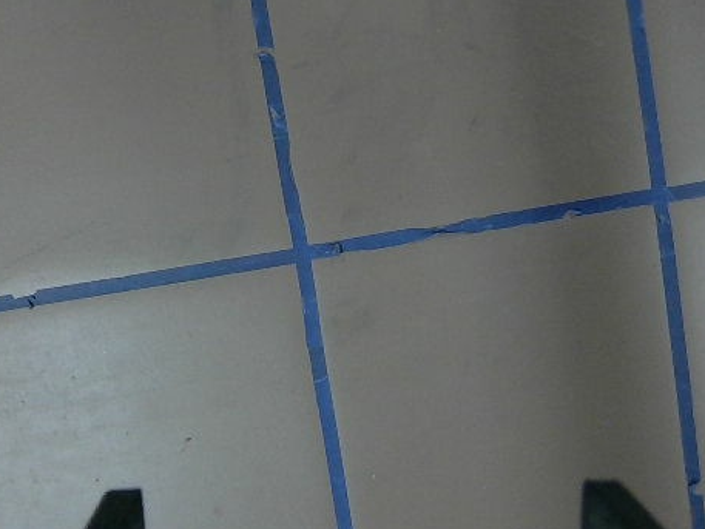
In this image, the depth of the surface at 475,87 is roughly 46.7 centimetres.
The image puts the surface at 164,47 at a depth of 44.8 centimetres.
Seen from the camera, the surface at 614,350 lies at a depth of 49.3 centimetres.
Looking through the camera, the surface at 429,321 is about 48.1 centimetres away.
